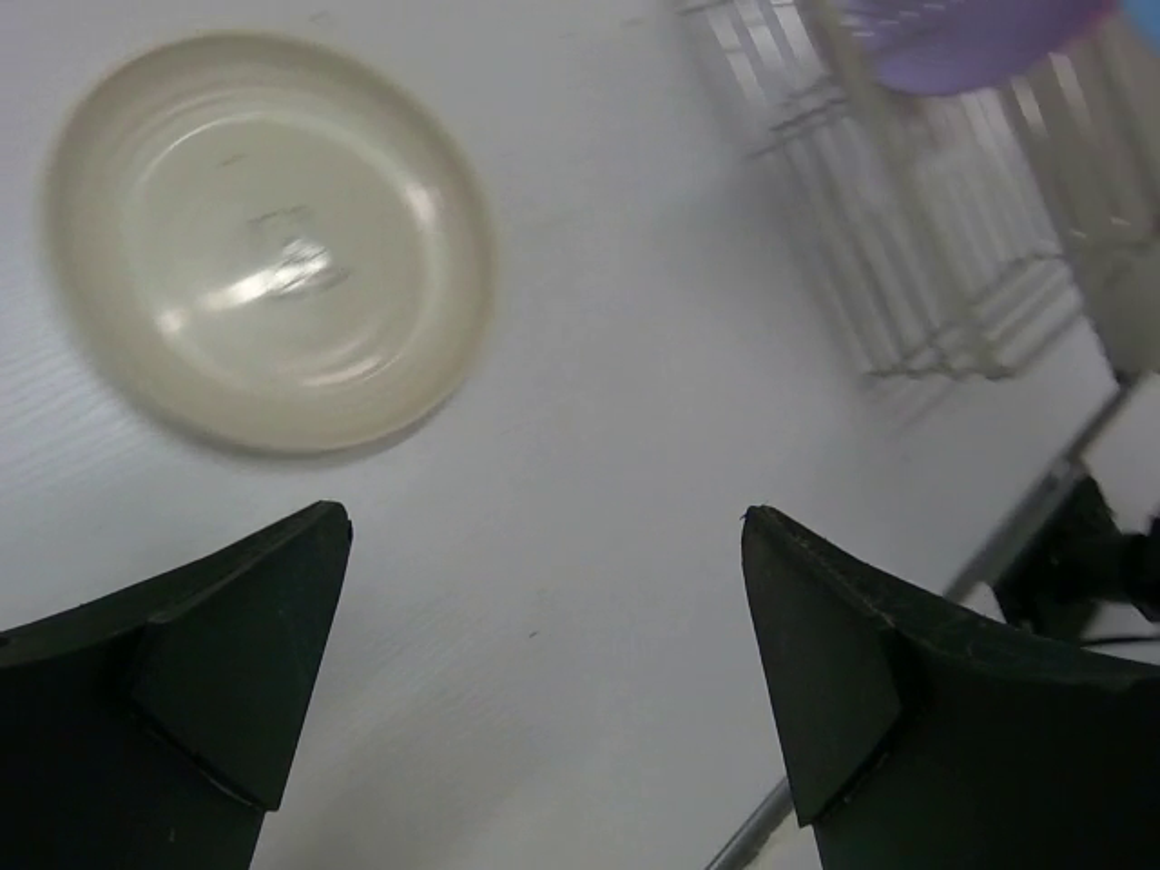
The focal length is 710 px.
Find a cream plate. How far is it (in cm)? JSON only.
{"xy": [267, 227], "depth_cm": 34.4}
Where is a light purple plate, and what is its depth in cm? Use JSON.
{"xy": [936, 46], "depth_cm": 51.3}
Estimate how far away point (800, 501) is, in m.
0.497
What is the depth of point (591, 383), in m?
0.425
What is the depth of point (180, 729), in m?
0.088
